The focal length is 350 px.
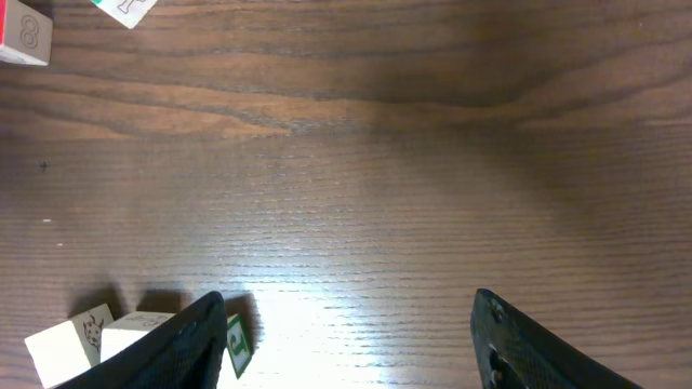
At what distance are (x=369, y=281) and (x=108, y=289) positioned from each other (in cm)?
16.8

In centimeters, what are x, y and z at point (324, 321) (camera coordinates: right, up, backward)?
(-1.1, -8.0, -21.9)

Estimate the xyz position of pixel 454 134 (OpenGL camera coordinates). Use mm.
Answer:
(69, 36, -215)

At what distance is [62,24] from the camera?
224 mm

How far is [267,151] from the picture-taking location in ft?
0.72

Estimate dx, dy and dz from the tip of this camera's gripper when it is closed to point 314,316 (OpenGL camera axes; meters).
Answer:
(-0.018, -0.042, -0.125)

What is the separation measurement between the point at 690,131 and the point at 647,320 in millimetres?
117

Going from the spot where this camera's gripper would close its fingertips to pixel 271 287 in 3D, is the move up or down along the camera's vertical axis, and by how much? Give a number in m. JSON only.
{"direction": "down", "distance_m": 0.025}

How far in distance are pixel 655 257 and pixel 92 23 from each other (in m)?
0.38

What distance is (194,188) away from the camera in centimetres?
22.2

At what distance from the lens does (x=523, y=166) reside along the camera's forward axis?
0.21 m

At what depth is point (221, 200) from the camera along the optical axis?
8.70 inches

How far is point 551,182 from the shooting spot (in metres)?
0.21

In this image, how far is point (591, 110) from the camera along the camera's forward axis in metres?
0.21

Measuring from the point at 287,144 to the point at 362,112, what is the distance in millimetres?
51

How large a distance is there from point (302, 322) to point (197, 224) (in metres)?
0.09

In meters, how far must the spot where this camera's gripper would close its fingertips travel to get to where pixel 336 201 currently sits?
0.13

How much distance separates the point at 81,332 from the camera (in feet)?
0.65

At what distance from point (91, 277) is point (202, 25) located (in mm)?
177

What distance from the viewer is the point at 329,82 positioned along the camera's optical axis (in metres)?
0.22

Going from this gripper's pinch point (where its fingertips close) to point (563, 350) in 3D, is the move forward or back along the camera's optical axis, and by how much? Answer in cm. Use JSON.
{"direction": "back", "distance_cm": 3.2}

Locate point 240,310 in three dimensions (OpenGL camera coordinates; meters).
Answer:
(-0.065, -0.074, -0.221)
